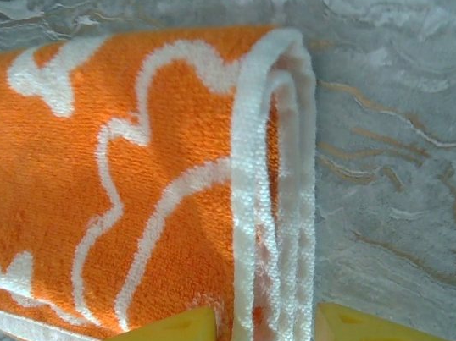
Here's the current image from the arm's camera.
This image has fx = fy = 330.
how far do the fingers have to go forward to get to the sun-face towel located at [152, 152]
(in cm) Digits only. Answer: 2.7
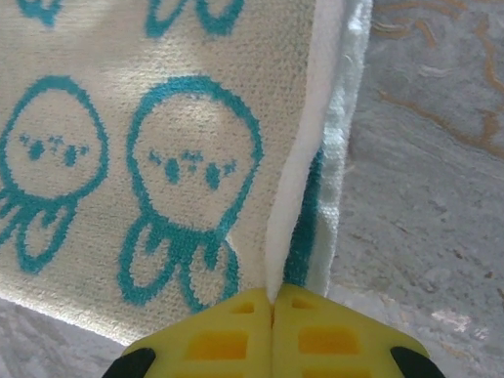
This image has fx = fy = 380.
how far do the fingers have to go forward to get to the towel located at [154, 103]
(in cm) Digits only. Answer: 4.0
